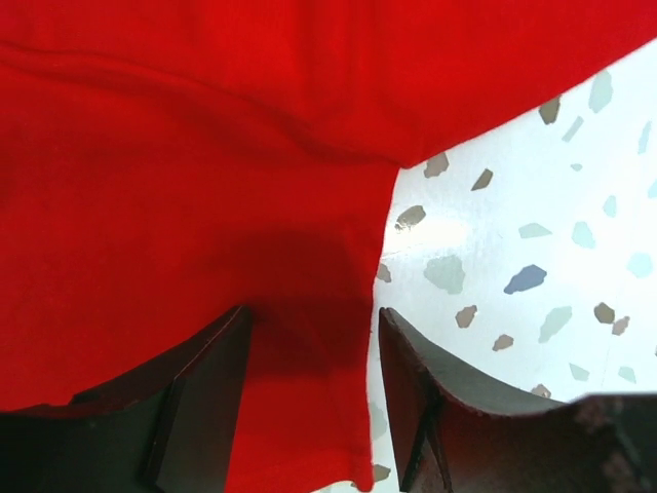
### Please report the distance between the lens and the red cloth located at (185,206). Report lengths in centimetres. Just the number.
13.4

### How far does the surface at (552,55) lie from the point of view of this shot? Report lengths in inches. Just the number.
5.6

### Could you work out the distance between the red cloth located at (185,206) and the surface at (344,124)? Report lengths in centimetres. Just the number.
6.1

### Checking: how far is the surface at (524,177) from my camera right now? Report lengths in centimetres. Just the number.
15.5

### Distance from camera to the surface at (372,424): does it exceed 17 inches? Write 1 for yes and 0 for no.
0

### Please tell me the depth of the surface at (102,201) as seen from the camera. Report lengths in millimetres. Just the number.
129

